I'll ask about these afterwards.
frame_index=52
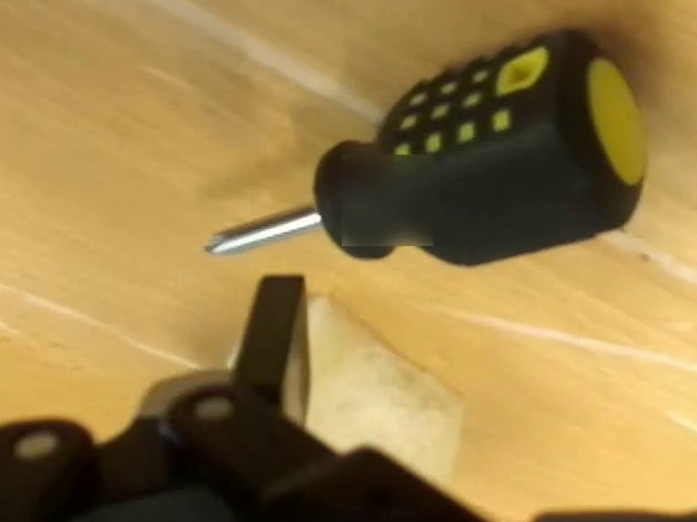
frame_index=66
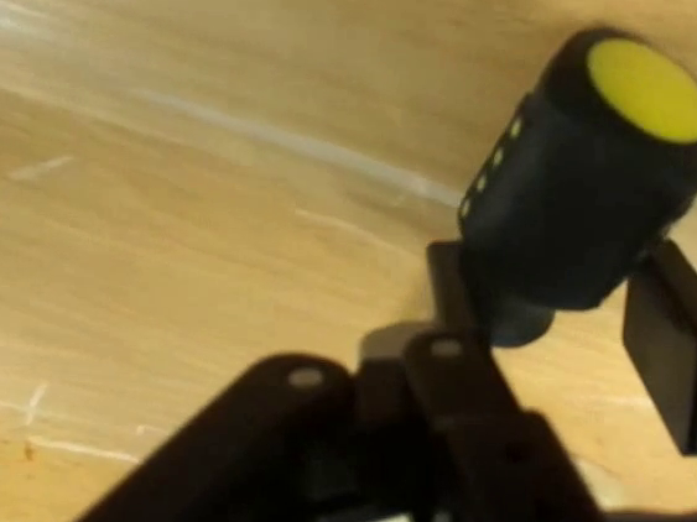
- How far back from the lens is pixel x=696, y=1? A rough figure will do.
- 14 centimeters.
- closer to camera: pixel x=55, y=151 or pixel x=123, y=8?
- Pixel x=123, y=8.
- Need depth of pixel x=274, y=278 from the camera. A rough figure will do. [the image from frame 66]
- 21 centimeters.
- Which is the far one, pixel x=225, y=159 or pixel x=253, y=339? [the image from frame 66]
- Pixel x=253, y=339.
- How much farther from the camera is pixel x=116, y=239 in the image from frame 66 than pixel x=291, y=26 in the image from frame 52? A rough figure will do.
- 3 centimeters.
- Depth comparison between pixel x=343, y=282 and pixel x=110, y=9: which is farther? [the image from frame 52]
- Pixel x=343, y=282.
